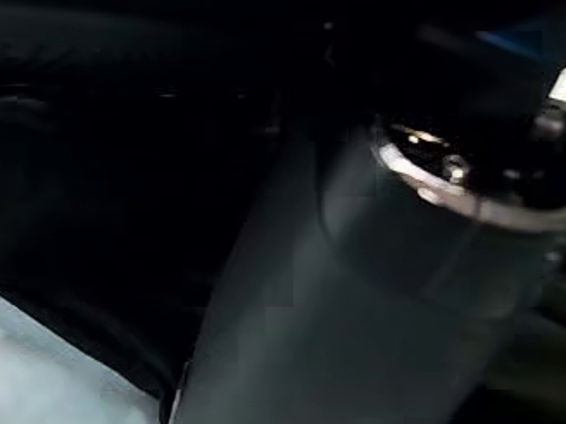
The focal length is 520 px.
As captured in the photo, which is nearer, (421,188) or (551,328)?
(421,188)

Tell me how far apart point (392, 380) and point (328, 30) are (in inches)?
1.73

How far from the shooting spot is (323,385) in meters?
0.071

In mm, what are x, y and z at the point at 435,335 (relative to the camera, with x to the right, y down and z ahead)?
(17, 14, 65)

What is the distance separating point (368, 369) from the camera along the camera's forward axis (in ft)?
0.228

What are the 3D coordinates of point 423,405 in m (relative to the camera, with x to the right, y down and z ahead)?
(0.018, 0.025, 0.073)

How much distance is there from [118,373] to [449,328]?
0.078 meters

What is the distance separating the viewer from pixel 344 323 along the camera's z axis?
2.56 inches

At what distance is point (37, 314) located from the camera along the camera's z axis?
4.47 inches

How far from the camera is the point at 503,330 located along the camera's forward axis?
0.067 m

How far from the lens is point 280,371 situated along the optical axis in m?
0.070

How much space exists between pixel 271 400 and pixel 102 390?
0.060 meters

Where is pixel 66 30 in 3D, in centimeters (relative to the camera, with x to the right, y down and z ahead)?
(-2.4, -2.0, 5.5)

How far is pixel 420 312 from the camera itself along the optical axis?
64 millimetres

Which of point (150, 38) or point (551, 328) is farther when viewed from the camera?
point (551, 328)

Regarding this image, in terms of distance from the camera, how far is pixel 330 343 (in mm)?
67

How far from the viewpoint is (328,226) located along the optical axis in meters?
0.059

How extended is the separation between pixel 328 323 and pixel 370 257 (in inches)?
0.43
